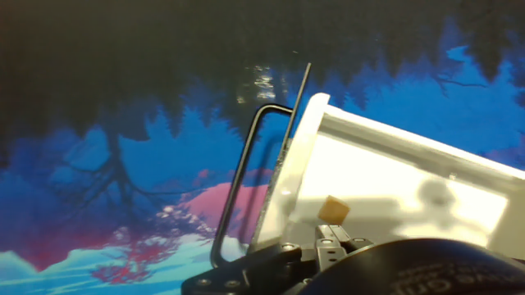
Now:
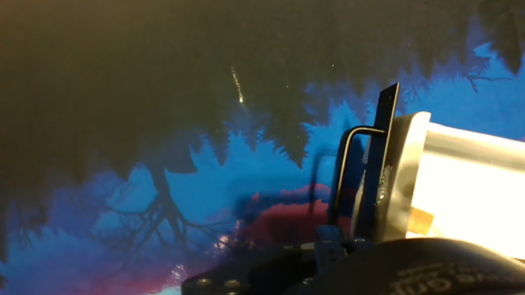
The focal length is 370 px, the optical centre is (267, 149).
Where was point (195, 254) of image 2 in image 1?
[138, 219]
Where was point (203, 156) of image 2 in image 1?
[157, 126]
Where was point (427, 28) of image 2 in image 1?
[399, 24]
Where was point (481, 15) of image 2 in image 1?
[460, 17]
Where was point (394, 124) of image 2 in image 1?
[300, 105]
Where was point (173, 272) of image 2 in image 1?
[116, 233]
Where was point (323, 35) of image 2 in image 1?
[290, 21]
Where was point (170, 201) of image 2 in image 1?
[121, 165]
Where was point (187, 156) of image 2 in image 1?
[142, 124]
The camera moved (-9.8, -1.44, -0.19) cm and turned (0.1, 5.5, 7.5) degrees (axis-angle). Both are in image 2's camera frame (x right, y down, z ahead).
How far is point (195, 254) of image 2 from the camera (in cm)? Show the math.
Same point in image 1: (138, 219)
Lens distortion: small
With the camera's turn undone = (138, 219) rotated by (-0.1, -5.5, -7.5) degrees = (108, 242)
Disparity in x = 108 - 195 = -87 px
Pixels from centre = 108 - 267 = -159 px
Depth = (focal length × move right - pixels from centre × move ahead) / disparity = (370 × (-9.8) - (-159) × (-0.19)) / (-87) = (-3626 - 30.21) / (-87) = -3656.21 / (-87) = 42.0 cm
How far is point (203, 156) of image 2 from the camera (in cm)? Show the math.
Same point in image 1: (157, 126)
Lens distortion: small
With the camera's turn undone = (157, 126) rotated by (-0.1, -5.5, -7.5) degrees = (115, 143)
Disparity in x = 115 - 203 = -88 px
Pixels from centre = 115 - 267 = -152 px
Depth = (focal length × move right - pixels from centre × move ahead) / disparity = (370 × (-9.8) - (-152) × (-0.19)) / (-88) = (-3626 - 28.88) / (-88) = -3654.88 / (-88) = 41.5 cm
